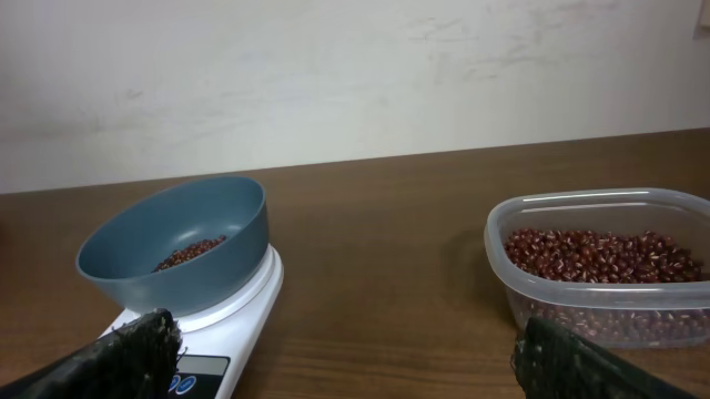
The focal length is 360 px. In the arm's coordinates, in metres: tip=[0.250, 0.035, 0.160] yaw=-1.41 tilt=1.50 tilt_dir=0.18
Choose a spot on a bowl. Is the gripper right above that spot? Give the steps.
Bowl: pixel (208, 208)
Going straight down, the gripper lands: below the image
Gap right in the image ≈ -0.187 m
Gap up in the image ≈ 0.284 m
Image right, in the arm's axes = (cos(yaw), sin(yaw)) = (cos(-1.41), sin(-1.41)) = (0.160, -0.987)
Image up, in the arm's axes = (-sin(yaw), cos(yaw)) = (0.987, 0.160)
Move = gap right · image right + gap up · image up = -0.187 · (0.160, -0.987) + 0.284 · (0.987, 0.160) = (0.250, 0.230) m
Target = tip + move = (0.250, 0.035) + (0.250, 0.230) = (0.500, 0.265) m
Length of the move = √(0.250² + 0.230²) = 0.340 m
Lined up (within 0.02 m)? 0.340 ≥ 0.02, so no
